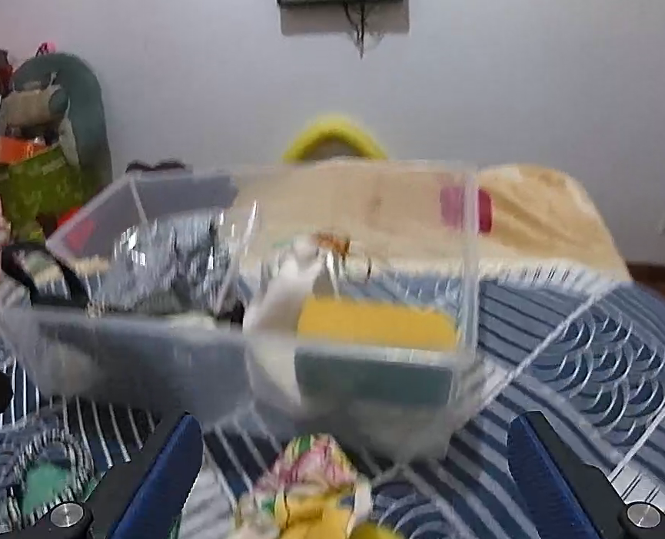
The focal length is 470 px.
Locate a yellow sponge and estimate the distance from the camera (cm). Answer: x=377, y=324, 18.5 centimetres
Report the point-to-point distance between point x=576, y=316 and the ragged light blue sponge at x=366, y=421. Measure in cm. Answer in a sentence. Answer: I can't find the ragged light blue sponge in this picture.
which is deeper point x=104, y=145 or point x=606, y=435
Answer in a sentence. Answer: Point x=104, y=145 is the farther one.
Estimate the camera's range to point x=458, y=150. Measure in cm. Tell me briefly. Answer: Approximately 151.7 centimetres.
